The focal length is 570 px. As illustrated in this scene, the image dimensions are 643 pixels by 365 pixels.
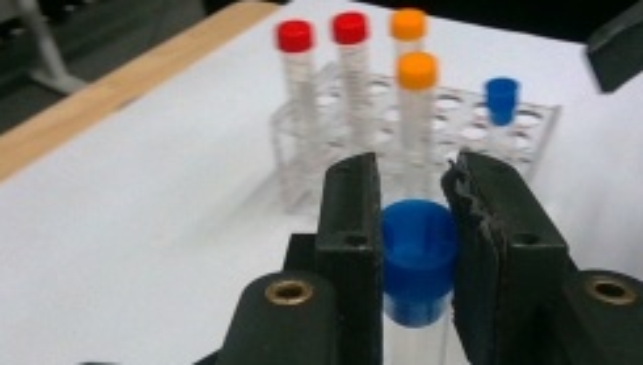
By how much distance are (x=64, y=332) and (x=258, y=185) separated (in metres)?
0.153

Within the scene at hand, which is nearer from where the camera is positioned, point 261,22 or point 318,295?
point 318,295

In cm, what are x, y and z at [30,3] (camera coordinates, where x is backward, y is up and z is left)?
(-167.7, 50.8, 82.5)

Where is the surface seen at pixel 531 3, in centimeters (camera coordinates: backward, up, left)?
(-101.7, 32.7, -38.5)

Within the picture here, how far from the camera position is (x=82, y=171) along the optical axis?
44.6 cm

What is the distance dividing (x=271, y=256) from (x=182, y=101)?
216 mm

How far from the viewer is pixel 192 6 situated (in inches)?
89.41

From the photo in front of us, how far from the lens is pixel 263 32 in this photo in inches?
23.95

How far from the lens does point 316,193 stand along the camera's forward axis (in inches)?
14.52

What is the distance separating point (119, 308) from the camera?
1.105 ft

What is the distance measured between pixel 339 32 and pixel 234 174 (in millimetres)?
156

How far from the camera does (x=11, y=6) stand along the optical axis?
172.1 cm

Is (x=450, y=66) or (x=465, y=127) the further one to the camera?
(x=450, y=66)

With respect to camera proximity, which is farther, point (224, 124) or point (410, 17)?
point (224, 124)

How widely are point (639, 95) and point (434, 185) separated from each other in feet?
0.823

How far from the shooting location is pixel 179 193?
1.356ft

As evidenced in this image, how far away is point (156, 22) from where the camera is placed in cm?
218.9
